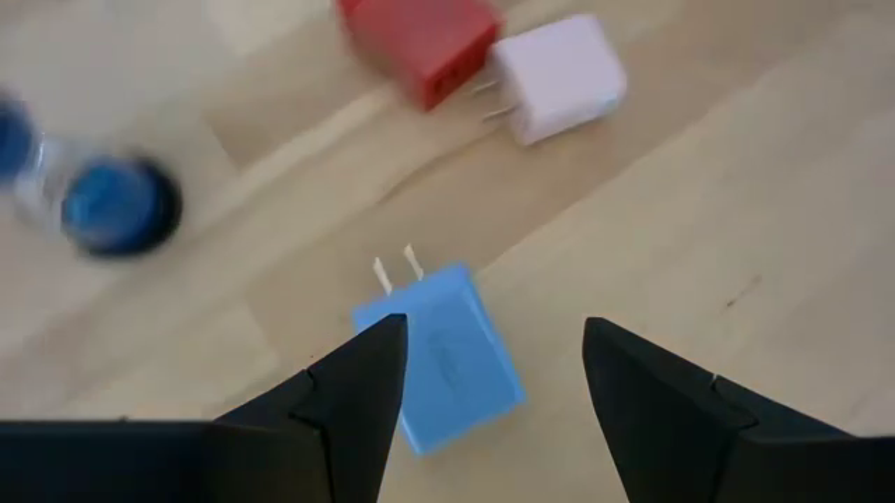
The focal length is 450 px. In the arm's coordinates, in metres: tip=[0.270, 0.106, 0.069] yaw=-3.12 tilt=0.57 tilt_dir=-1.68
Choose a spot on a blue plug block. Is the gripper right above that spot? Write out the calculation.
Blue plug block: pixel (446, 355)
Where the gripper would land: (469, 342)
Gap right in the picture ~ -0.008 m
Gap up in the picture ~ -0.005 m
Picture right, in the arm's axes = (cos(yaw), sin(yaw)) = (cos(-3.12), sin(-3.12)) = (-1.000, -0.022)
Picture up, in the arm's axes = (-sin(yaw), cos(yaw)) = (0.022, -1.000)
Move = gap right * picture right + gap up * picture up = -0.008 * (-1.000, -0.022) + (-0.005) * (0.022, -1.000) = (0.008, 0.005) m
Target = tip + move = (0.270, 0.106) + (0.008, 0.005) = (0.278, 0.111) m
Length of the move = sqrt(0.008**2 + 0.005**2) = 0.009 m
Lined up (within 0.02 m)? 0.009 < 0.02, so yes
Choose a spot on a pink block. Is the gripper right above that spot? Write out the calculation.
Pink block: pixel (561, 77)
Where the gripper would land: (469, 342)
Gap right in the picture ~ 0.039 m
Gap up in the picture ~ 0.105 m
Picture right, in the arm's axes = (cos(yaw), sin(yaw)) = (cos(-3.12), sin(-3.12)) = (-1.000, -0.022)
Picture up, in the arm's axes = (-sin(yaw), cos(yaw)) = (0.022, -1.000)
Move = gap right * picture right + gap up * picture up = 0.039 * (-1.000, -0.022) + 0.105 * (0.022, -1.000) = (-0.037, -0.106) m
Target = tip + move = (0.270, 0.106) + (-0.037, -0.106) = (0.233, 0.000) m
Length of the move = sqrt((-0.037)**2 + (-0.106)**2) = 0.112 m
Lined up (within 0.02 m)? 0.112 >= 0.02, so no
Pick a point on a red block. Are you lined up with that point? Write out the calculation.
Red block: pixel (417, 39)
Where the gripper would land: (469, 342)
Gap right in the picture ~ -0.019 m
Gap up in the picture ~ 0.119 m
Picture right, in the arm's axes = (cos(yaw), sin(yaw)) = (cos(-3.12), sin(-3.12)) = (-1.000, -0.022)
Picture up, in the arm's axes = (-sin(yaw), cos(yaw)) = (0.022, -1.000)
Move = gap right * picture right + gap up * picture up = -0.019 * (-1.000, -0.022) + 0.119 * (0.022, -1.000) = (0.022, -0.119) m
Target = tip + move = (0.270, 0.106) + (0.022, -0.119) = (0.292, -0.013) m
Length of the move = sqrt(0.022**2 + (-0.119)**2) = 0.121 m
Lined up (within 0.02 m)? 0.121 >= 0.02, so no
